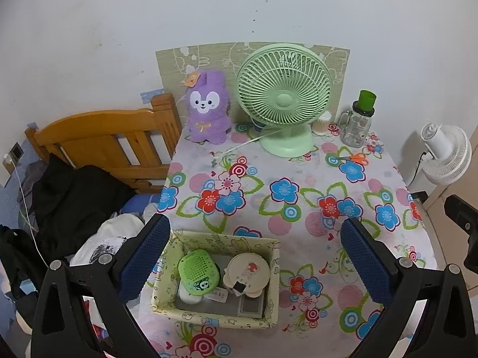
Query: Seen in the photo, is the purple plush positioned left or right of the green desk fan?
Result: left
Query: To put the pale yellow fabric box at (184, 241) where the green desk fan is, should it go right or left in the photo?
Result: right
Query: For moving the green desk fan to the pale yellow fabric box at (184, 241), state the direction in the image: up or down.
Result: down
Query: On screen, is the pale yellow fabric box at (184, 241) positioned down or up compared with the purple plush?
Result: down
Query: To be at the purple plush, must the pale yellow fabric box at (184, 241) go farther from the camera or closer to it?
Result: farther
